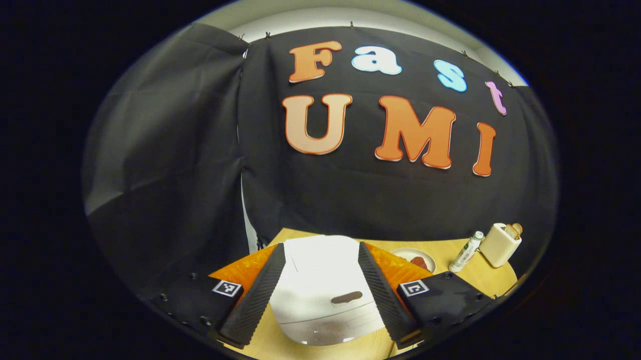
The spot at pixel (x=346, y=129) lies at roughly 0.633 meters from the camera.
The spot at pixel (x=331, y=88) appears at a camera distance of 0.593 meters.
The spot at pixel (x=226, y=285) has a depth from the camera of 0.063 meters.
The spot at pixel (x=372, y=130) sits 0.604 meters from the camera.
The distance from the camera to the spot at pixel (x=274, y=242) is 0.633 meters.
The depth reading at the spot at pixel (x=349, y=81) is 0.564 meters.
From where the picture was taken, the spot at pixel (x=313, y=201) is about 0.782 meters away.
